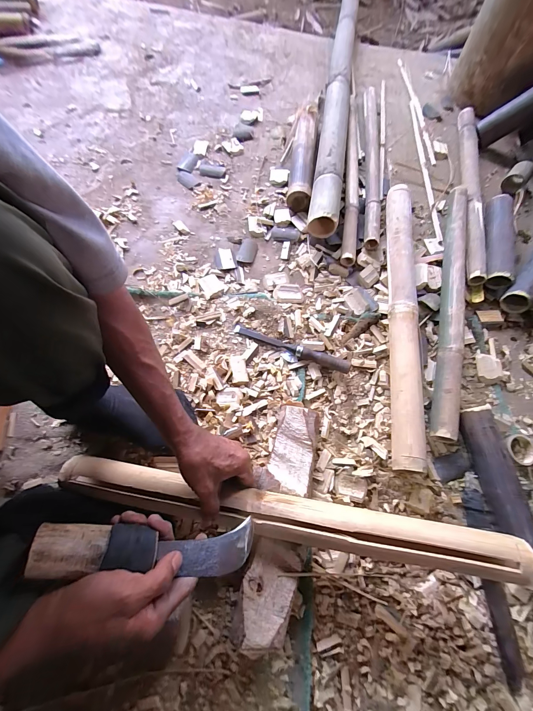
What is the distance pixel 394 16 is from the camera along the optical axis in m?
1.48

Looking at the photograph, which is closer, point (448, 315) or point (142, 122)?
point (448, 315)

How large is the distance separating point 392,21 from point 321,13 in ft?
1.24

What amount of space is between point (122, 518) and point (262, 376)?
1.049ft

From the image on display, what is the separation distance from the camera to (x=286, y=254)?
68.8 cm

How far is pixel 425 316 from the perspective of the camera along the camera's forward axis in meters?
0.63

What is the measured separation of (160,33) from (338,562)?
5.343 ft

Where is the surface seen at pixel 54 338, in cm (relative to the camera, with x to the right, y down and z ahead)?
(-14.3, -1.2, 19.4)

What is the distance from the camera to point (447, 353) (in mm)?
553

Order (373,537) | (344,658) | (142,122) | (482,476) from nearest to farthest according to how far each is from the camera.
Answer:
(373,537) → (344,658) → (482,476) → (142,122)

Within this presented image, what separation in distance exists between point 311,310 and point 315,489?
0.36 metres

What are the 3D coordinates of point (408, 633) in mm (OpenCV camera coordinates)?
(213, 415, 430)

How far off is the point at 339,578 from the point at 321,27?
8.078 feet

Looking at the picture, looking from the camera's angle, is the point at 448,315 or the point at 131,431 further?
the point at 448,315

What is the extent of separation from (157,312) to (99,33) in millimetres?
1182

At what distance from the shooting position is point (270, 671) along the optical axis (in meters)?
0.41

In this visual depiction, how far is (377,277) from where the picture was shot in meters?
0.67

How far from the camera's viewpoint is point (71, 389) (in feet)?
0.97

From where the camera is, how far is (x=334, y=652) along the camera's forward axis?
415 millimetres

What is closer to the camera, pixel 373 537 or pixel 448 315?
pixel 373 537

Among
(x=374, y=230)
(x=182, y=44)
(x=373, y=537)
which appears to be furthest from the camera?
(x=182, y=44)

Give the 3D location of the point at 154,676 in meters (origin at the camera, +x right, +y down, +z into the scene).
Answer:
(-0.156, 0.444, 0.398)

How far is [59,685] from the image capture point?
1.266 ft
